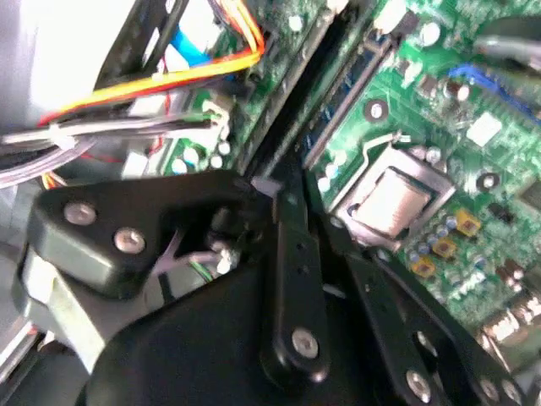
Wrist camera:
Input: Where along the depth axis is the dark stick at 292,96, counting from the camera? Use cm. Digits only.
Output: 15.9
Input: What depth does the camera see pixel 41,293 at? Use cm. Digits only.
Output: 7.8
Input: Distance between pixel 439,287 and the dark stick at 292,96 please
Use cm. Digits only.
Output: 15.7
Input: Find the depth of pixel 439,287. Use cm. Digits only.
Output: 21.7
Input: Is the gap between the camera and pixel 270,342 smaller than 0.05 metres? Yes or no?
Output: no
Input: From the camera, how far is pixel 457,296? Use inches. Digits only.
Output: 8.7
